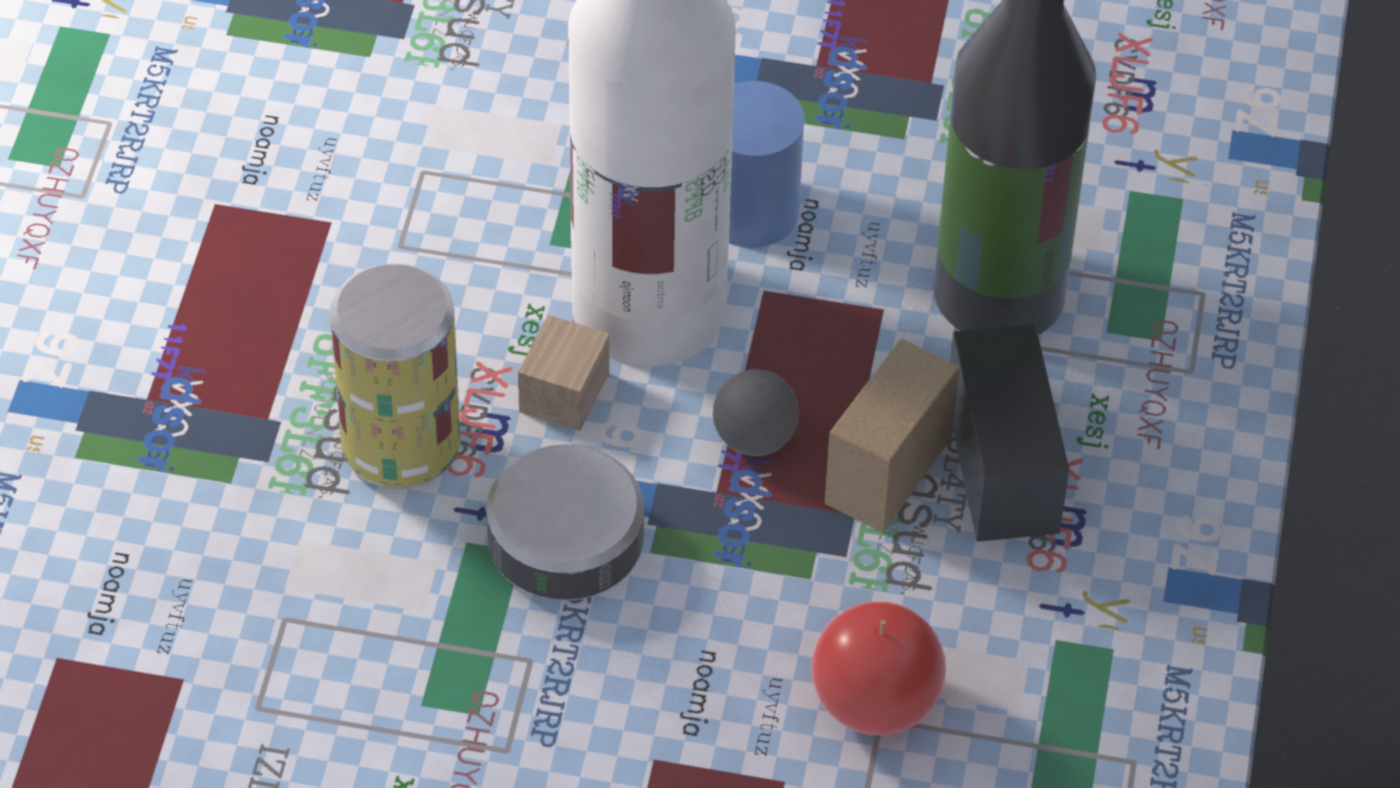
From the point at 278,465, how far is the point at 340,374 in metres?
0.093

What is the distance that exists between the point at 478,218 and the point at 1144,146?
1.298 ft

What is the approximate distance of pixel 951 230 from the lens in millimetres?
2249

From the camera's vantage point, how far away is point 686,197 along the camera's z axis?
2.174 m

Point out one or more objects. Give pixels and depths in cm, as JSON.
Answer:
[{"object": "cylinder", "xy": [765, 164], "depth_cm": 228.0}, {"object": "ball", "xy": [755, 412], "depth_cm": 221.0}]

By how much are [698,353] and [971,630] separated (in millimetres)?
238

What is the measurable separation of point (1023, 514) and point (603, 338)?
254mm

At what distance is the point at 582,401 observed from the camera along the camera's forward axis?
7.342 feet

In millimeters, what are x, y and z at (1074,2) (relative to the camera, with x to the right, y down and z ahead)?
(228, -238, 2461)

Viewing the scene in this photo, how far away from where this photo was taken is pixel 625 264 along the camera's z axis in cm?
221.4

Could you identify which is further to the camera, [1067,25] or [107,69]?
[107,69]

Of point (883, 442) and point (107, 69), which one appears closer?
point (883, 442)

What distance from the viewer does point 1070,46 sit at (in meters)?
2.140

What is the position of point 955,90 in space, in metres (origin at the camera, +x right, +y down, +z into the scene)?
(0.137, -0.163, 2.176)

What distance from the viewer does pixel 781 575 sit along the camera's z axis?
7.204 feet

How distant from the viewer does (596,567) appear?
2160mm

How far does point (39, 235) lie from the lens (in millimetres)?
2334

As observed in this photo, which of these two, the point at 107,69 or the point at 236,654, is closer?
the point at 236,654
